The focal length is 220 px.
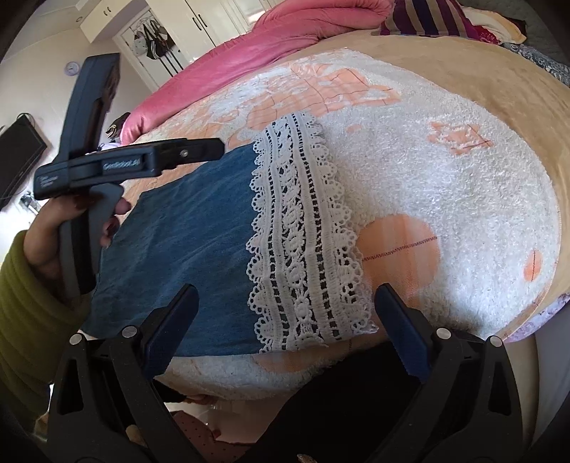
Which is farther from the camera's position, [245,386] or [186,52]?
[186,52]

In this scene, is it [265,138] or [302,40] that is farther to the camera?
[302,40]

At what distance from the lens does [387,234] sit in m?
0.122

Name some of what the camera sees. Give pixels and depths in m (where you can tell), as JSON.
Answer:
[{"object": "pants", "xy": [185, 249], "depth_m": 0.185}, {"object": "olive sleeve", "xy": [25, 306]}, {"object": "white-and-orange blanket", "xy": [445, 178], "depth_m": 0.123}, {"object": "broad white lace hem", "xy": [303, 242]}]

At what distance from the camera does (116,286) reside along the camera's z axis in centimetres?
20.9

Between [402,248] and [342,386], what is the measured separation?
3.46 inches

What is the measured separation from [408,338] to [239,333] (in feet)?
0.318

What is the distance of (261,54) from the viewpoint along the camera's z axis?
0.678 meters

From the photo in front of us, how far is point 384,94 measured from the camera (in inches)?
8.68

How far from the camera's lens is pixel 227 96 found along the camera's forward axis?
20.94 inches

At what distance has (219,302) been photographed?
0.139 meters

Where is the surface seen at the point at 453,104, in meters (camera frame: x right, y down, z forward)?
(0.186, -0.136, 0.158)

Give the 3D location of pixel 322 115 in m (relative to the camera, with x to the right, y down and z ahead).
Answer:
(0.046, -0.135, 0.238)

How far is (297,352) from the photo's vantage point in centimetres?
12.2

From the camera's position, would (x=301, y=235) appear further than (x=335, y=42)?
No

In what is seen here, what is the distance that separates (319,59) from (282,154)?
0.482 metres

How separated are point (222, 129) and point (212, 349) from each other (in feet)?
1.166

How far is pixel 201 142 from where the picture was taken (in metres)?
0.147
